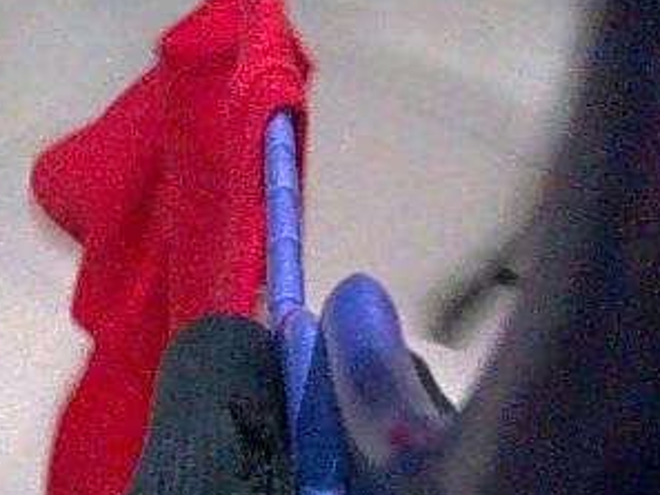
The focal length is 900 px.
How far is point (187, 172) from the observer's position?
15.5 centimetres

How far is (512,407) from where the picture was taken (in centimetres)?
6.2

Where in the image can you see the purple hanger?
(283, 238)

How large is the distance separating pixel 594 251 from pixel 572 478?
0.014 m

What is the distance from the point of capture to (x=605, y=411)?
0.189 feet

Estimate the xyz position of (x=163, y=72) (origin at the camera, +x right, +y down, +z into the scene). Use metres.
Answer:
(-0.034, -0.035, 0.178)

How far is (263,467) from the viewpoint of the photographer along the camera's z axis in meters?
0.066

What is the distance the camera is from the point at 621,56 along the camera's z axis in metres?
0.058

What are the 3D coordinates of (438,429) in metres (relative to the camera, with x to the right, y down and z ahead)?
(0.008, 0.014, 0.067)

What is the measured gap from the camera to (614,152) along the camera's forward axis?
58mm

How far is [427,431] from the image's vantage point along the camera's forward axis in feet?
0.219

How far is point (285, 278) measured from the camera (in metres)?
0.105
